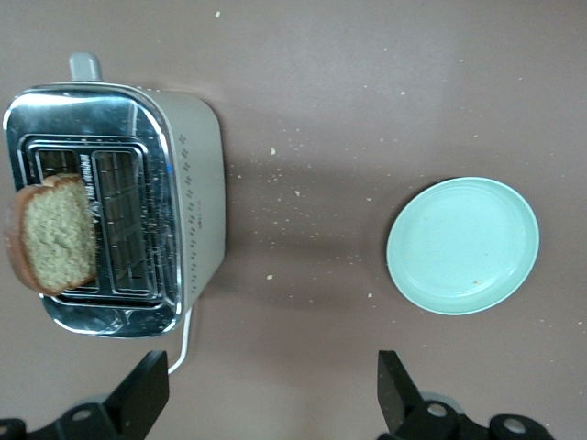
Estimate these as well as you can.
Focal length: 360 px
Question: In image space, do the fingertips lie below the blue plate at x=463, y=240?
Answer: Yes.

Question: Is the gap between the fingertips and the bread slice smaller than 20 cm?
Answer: no

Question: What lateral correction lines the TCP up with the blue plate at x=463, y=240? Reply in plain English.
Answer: Around 24.1 cm right.

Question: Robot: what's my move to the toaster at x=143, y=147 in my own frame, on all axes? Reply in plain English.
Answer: 12.1 cm left, 11.5 cm up and 14.9 cm forward in the hand's frame.

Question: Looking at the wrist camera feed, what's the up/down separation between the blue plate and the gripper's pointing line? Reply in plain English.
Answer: Looks like 1.0 cm up.

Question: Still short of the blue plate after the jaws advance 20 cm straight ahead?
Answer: yes

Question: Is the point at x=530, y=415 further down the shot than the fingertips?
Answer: Yes.

